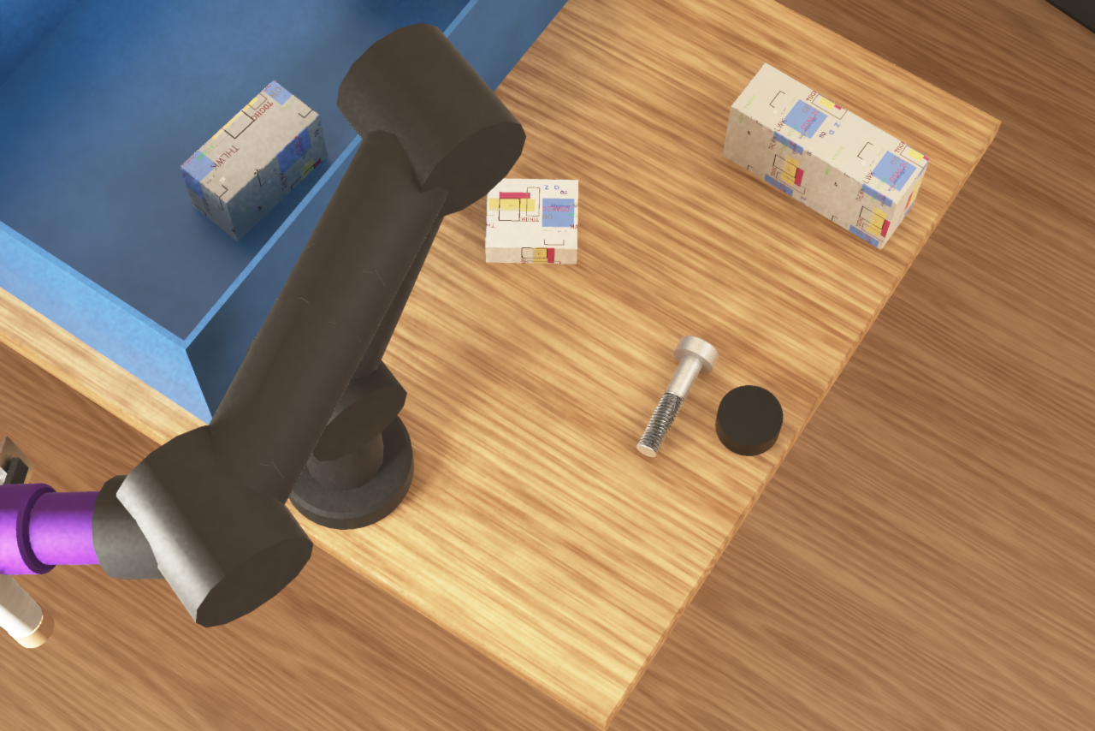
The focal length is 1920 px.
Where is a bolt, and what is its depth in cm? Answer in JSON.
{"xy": [677, 389], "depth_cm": 169.2}
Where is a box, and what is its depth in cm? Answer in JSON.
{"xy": [532, 222], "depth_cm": 175.9}
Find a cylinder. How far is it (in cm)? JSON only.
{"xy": [748, 420], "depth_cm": 168.4}
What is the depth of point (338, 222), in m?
1.255
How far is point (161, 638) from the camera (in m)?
2.457
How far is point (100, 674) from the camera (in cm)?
243.7
